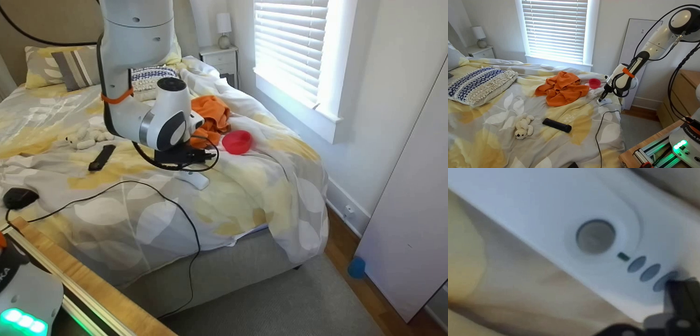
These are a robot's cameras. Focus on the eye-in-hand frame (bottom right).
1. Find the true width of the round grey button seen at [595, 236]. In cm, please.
approx. 1.5 cm
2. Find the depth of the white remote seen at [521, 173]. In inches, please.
approx. 5.2 in
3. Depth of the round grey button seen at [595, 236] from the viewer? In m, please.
approx. 0.148 m
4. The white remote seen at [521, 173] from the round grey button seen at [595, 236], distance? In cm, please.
approx. 3.5 cm
